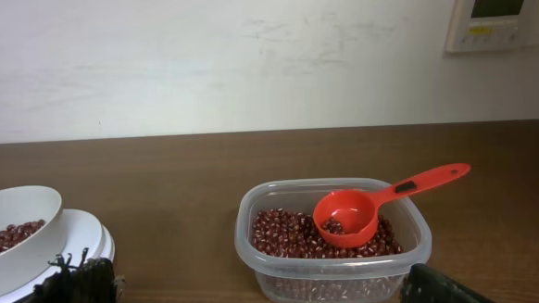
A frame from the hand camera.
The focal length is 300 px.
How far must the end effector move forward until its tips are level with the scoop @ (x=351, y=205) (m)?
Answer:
0.19 m
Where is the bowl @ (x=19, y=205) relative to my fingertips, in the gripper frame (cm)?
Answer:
26 cm to the left / 10 cm down / 20 cm forward
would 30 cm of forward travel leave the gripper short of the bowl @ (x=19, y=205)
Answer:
Nope
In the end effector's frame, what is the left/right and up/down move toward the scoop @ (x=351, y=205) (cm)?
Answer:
9 cm to the right / 9 cm down
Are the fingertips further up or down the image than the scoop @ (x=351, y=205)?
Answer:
Down
